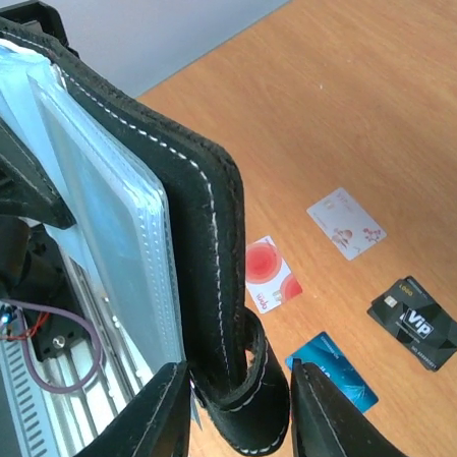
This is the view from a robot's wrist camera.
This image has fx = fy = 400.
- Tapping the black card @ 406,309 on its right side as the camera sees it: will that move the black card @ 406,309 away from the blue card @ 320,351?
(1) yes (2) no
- (2) no
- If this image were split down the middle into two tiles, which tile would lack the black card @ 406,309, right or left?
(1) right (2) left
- (2) left
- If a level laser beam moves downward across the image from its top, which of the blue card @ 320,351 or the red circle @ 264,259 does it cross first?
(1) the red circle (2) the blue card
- (1) the red circle
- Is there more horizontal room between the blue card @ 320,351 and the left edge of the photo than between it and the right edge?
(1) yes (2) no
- (1) yes
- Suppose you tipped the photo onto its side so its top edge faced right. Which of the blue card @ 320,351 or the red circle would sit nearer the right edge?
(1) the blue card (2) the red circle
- (2) the red circle
